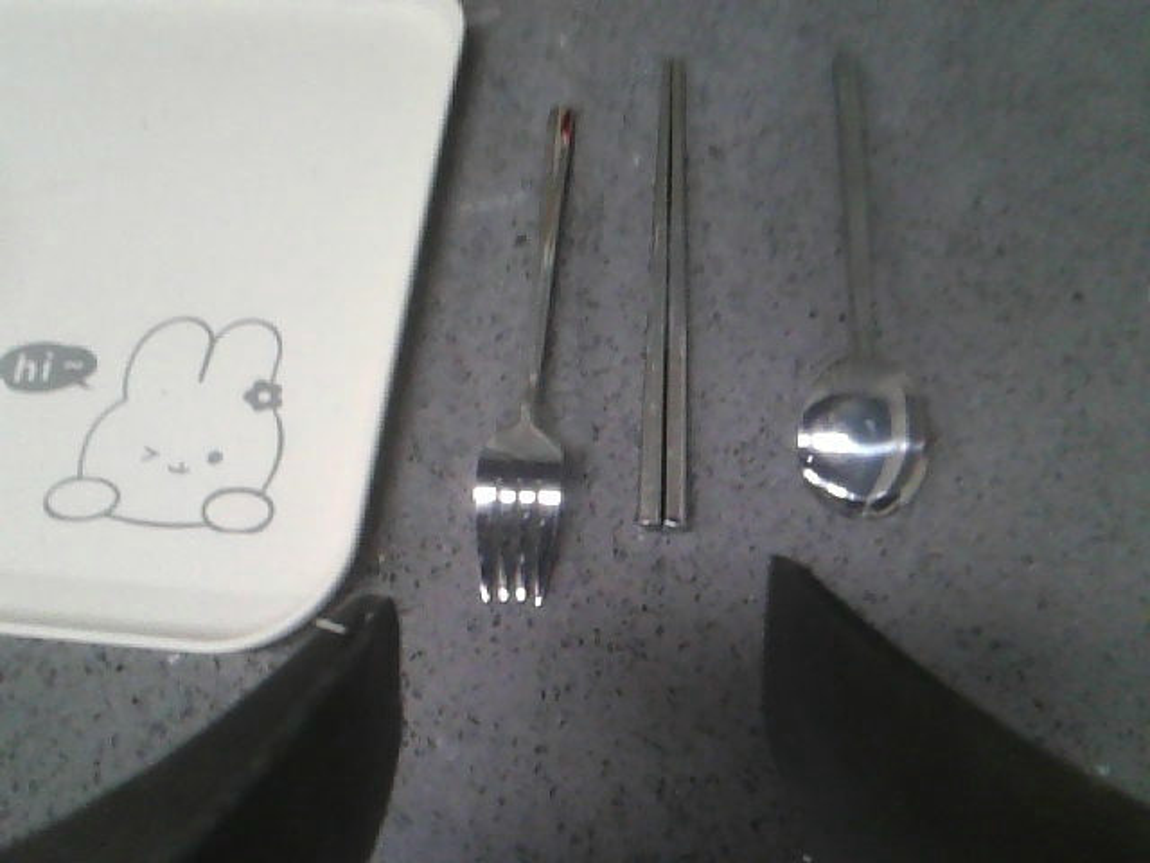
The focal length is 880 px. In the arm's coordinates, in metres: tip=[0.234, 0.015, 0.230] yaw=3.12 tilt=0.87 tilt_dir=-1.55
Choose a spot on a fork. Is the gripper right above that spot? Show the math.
Fork: pixel (516, 493)
Spot straight below the gripper: (621, 774)
Gap right in the picture ~ -0.027 m
Gap up in the picture ~ 0.073 m
Picture right, in the arm's axes = (cos(yaw), sin(yaw)) = (cos(3.12), sin(3.12)) = (-1.000, 0.022)
Picture up, in the arm's axes = (-sin(yaw), cos(yaw)) = (-0.022, -1.000)
Move = gap right * picture right + gap up * picture up = -0.027 * (-1.000, 0.022) + 0.073 * (-0.022, -1.000) = (0.025, -0.074) m
New position = tip + move = (0.234, 0.015) + (0.025, -0.074) = (0.259, -0.059) m
Distance to move = sqrt(0.025**2 + (-0.074)**2) = 0.078 m
Lined up (within 0.02 m)? 0.078 >= 0.02, so no
